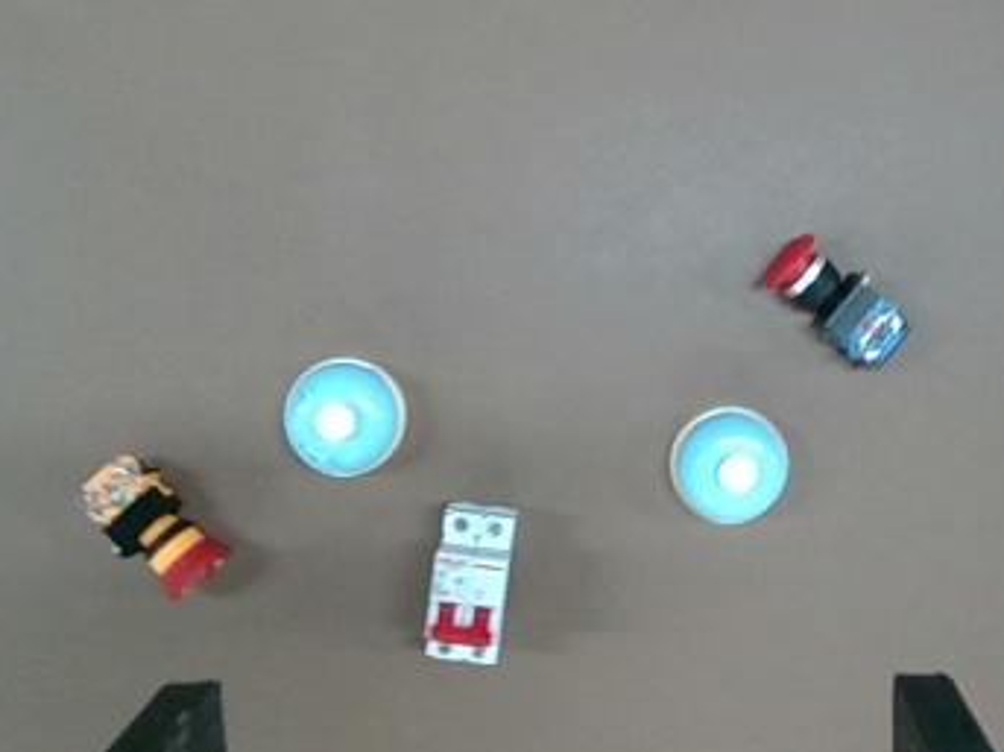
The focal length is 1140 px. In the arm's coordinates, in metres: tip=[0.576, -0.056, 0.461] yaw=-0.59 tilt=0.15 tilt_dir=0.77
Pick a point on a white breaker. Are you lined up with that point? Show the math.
White breaker: pixel (481, 531)
Spot straight below the gripper: (581, 418)
Error right in the picture: about -0.051 m
Error up in the picture: about -0.053 m
Picture right, in the arm's axes = (cos(yaw), sin(yaw)) = (cos(-0.59), sin(-0.59)) = (0.831, -0.556)
Picture up, in the arm's axes = (-sin(yaw), cos(yaw)) = (0.556, 0.831)
Move = error right * picture right + error up * picture up = -0.051 * (0.831, -0.556) + (-0.053) * (0.556, 0.831) = (-0.072, -0.016) m
Target = tip + move = (0.576, -0.056) + (-0.072, -0.016) = (0.504, -0.072) m
Distance to move = sqrt((-0.072)^2 + (-0.016)^2) = 0.074 m
Lined up (within 0.02 m)? 0.074 >= 0.02, so no
